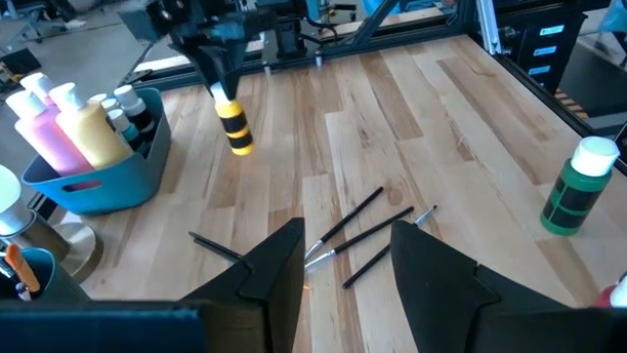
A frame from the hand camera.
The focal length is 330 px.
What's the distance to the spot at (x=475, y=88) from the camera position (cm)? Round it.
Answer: 52 centimeters
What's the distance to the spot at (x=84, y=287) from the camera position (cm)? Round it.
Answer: 37 centimeters
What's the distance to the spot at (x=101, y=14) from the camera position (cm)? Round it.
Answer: 484 centimeters
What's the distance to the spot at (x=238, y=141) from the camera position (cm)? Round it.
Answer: 46 centimeters
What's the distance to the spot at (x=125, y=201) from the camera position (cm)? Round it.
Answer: 44 centimeters
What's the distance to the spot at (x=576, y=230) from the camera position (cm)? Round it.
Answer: 31 centimeters
